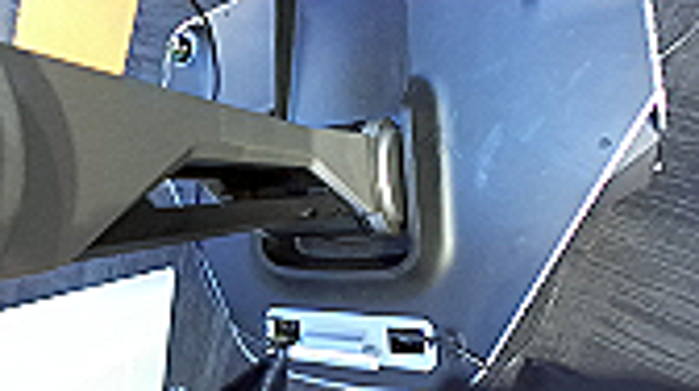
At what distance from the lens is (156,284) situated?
819mm

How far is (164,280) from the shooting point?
2.767 feet

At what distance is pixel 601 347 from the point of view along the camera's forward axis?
0.57 meters

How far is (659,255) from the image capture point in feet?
1.74

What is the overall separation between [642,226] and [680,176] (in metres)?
0.09

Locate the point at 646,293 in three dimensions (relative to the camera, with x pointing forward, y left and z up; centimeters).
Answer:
(53.9, -46.0, -14.1)

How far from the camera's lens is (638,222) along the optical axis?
54.2cm

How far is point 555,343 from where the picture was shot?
1.945 ft

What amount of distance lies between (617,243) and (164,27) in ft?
3.65

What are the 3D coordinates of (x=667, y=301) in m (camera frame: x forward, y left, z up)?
(0.529, -0.482, -0.151)

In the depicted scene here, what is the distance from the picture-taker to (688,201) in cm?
51.4

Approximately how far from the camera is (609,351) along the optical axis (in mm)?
561

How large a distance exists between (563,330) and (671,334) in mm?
137

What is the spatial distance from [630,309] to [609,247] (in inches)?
3.83

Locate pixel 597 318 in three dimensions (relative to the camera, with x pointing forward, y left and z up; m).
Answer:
(0.567, -0.404, -0.188)

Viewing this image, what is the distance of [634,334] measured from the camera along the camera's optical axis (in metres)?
0.55
